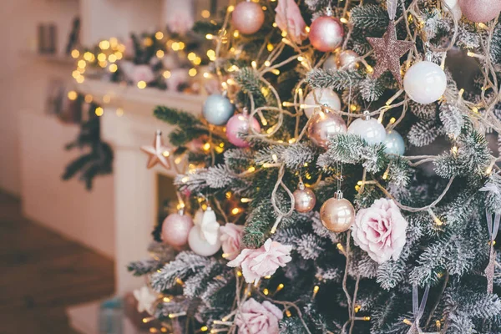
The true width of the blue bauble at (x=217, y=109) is 6 cm.
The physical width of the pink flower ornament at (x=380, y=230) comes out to 9 cm.
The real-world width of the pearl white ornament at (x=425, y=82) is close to 7 cm.
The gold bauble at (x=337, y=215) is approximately 6 cm in width.
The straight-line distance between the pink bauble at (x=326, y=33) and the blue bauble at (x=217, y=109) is 31 cm.
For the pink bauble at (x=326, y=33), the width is 7 cm.
